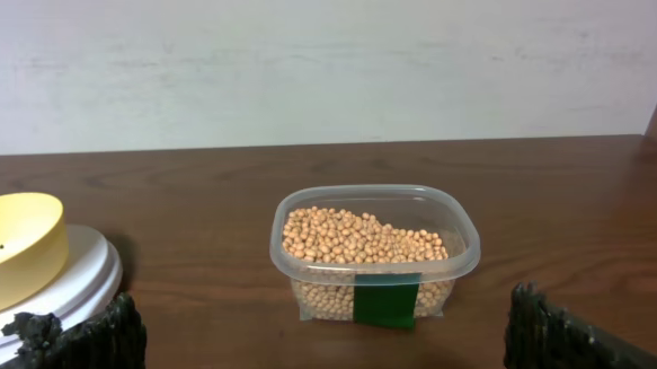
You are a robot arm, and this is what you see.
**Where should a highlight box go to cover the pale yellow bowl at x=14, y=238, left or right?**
left

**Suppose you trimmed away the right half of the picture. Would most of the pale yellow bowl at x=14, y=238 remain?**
yes

